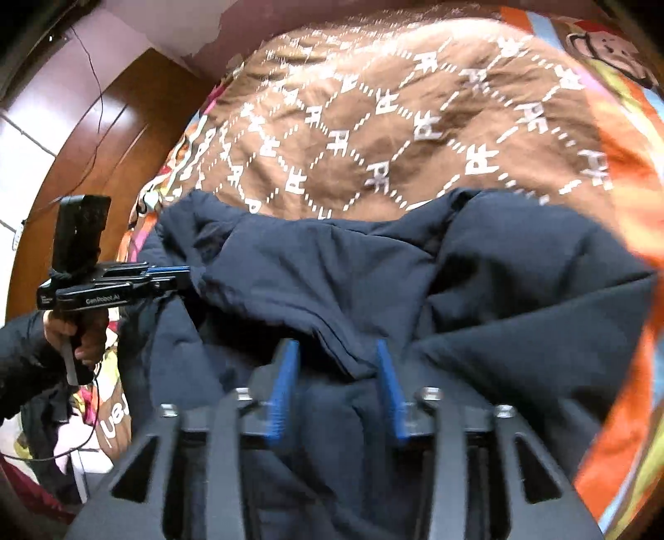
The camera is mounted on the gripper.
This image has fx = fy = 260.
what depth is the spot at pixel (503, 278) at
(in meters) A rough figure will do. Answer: 0.10 m
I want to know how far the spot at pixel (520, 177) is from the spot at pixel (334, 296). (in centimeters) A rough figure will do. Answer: 15 cm
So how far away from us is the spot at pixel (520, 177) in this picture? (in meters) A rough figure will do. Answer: 0.12 m
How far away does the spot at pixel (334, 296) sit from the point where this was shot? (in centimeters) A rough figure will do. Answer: 16 cm
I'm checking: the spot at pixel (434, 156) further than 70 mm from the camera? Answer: Yes
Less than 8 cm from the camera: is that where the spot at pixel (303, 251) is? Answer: No
